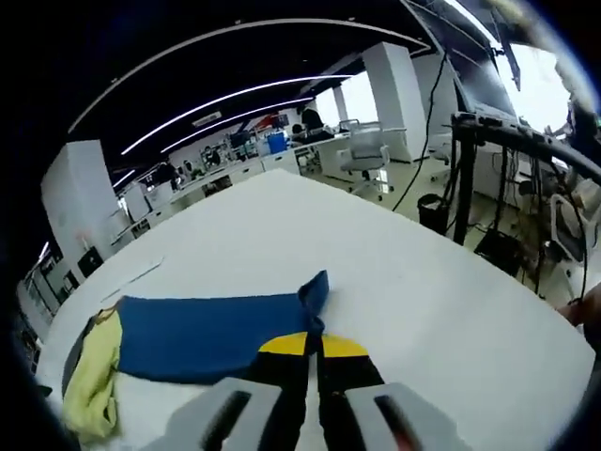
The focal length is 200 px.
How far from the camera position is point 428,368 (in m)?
0.095

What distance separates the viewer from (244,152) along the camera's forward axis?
5.094 m

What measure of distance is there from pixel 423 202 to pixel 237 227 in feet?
4.899

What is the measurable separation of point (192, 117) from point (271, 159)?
4.491 m

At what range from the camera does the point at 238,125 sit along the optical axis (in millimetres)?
5321

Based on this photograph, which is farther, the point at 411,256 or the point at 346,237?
the point at 346,237

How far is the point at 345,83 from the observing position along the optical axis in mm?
4189

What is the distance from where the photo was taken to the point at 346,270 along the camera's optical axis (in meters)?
0.206

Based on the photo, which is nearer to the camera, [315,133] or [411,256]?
[411,256]

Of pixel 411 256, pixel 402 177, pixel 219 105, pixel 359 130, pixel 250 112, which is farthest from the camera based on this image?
pixel 250 112

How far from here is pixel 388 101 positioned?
9.578 feet

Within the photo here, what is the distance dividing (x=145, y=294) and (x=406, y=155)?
3.953 metres

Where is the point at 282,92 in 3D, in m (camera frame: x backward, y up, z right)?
(-5.123, 4.886, -0.946)

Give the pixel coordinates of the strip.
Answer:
(131, 279)

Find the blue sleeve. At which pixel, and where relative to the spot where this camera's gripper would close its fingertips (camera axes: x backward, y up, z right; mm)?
(207,334), offset (-41, -40, -118)

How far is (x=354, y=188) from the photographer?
242.8cm

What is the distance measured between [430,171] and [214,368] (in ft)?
12.238

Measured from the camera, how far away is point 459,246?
0.584 feet

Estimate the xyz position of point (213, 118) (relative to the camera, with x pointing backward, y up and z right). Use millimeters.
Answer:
(-4737, 3791, -3012)
